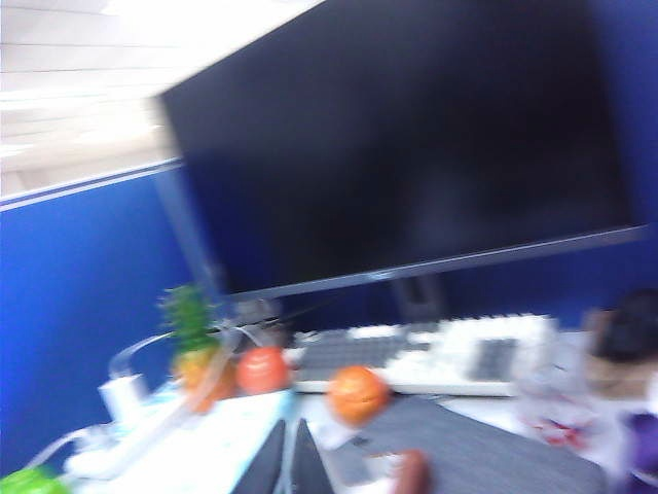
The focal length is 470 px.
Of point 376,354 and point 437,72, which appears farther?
point 376,354

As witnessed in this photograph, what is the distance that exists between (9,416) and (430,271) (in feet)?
2.169

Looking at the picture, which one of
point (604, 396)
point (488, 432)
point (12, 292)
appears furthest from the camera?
point (12, 292)

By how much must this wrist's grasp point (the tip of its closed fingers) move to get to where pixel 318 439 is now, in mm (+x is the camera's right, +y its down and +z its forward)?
(-13, 220, 526)

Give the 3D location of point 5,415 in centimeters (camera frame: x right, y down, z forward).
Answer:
(-49.3, 25.4, 69.9)

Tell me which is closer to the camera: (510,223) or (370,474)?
(370,474)

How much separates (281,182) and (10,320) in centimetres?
47.5

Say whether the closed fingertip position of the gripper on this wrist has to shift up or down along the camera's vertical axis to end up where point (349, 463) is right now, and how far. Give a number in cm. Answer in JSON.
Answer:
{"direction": "down", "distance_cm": 19.9}

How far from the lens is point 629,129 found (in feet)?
1.508

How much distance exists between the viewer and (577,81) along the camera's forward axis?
0.465 meters

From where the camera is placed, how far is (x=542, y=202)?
52.0 centimetres

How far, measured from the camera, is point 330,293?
88.4 centimetres

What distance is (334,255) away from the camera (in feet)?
2.215

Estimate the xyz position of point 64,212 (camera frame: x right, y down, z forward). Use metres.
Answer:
(-0.471, -0.057, 0.818)

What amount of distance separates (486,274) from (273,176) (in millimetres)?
351

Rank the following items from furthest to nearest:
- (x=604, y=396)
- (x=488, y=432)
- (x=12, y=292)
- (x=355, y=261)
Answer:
(x=12, y=292), (x=355, y=261), (x=604, y=396), (x=488, y=432)

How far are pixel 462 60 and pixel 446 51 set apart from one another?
19 mm

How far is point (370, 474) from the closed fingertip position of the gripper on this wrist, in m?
0.434

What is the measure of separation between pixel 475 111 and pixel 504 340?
300 millimetres

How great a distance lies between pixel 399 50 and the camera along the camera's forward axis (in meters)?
0.533

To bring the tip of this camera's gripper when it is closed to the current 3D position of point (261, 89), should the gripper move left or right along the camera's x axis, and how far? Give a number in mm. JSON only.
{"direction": "left", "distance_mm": 90}

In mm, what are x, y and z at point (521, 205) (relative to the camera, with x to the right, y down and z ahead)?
(212, -46, 532)

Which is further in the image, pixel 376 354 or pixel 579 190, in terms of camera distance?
pixel 376 354

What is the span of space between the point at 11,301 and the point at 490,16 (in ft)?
2.550

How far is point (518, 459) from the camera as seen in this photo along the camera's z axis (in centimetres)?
42.5

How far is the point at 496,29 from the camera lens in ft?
1.577

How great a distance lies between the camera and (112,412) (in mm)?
827
